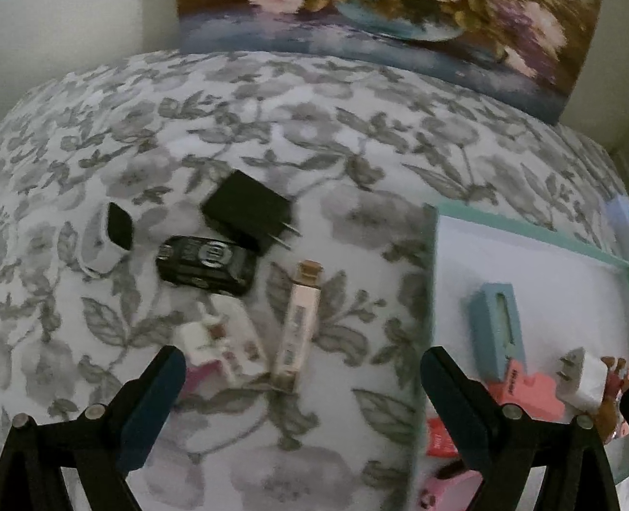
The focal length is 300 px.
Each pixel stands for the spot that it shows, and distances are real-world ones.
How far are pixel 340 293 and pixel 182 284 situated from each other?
0.351 ft

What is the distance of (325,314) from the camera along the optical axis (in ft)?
0.620

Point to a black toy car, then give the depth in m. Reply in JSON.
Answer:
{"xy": [205, 265], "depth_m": 0.172}

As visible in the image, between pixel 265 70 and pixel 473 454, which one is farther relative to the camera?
pixel 265 70

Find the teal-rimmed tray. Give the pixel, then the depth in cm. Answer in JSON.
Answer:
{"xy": [434, 273], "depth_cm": 17.2}

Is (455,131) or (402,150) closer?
(402,150)

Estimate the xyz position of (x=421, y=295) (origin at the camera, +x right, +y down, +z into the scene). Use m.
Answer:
(0.074, 0.027, 0.197)

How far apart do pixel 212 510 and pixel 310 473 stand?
69 millimetres

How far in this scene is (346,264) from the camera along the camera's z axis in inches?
8.06

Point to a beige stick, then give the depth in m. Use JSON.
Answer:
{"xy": [298, 326], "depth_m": 0.166}

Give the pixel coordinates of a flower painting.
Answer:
[390, 5]

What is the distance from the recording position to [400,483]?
14.0 centimetres

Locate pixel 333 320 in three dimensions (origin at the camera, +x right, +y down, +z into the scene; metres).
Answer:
(0.012, 0.041, 0.187)

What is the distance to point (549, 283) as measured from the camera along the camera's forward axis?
201 millimetres

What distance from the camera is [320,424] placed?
0.158 metres

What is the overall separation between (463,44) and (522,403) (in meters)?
0.399

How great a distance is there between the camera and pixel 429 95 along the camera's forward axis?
30.7cm

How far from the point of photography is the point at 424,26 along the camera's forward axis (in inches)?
10.93

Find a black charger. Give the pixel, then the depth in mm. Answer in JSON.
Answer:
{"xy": [249, 212], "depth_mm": 191}

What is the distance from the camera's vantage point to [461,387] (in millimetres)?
80

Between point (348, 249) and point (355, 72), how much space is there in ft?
0.825

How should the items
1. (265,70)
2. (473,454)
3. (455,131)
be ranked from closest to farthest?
(473,454)
(455,131)
(265,70)
